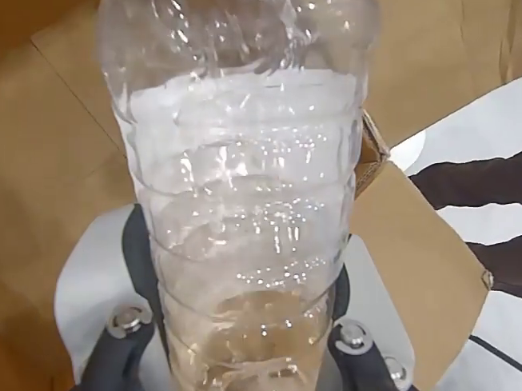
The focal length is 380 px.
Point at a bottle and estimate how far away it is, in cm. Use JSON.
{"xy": [237, 137], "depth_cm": 8.4}
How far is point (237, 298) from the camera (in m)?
0.102
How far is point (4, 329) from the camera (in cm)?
31.6
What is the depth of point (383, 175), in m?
0.268
